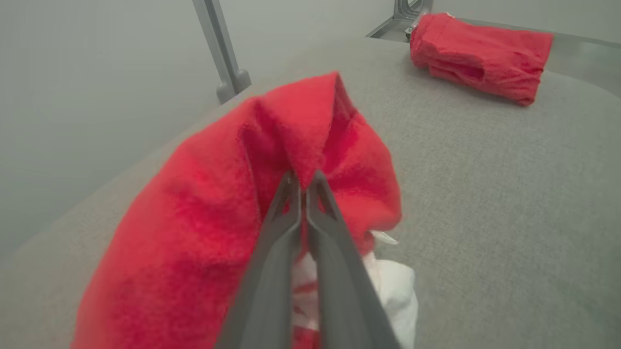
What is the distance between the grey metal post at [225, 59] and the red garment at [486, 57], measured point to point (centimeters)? 57.4cm
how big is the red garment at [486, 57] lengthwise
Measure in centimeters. 15.2cm
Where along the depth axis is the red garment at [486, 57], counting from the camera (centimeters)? 29.8cm
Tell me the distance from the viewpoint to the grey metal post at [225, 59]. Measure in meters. 0.695m
